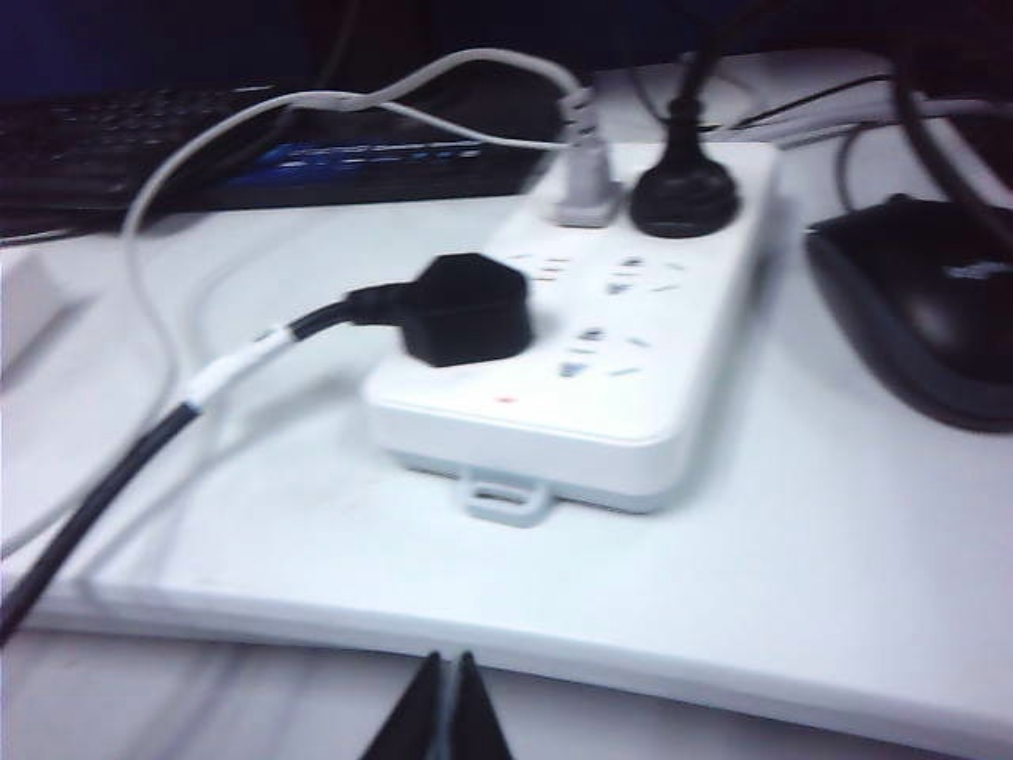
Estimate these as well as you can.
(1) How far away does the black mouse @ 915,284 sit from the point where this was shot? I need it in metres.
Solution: I'd say 0.198 metres.
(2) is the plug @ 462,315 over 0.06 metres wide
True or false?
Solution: false
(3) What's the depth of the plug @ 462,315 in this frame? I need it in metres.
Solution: I'd estimate 0.189 metres.
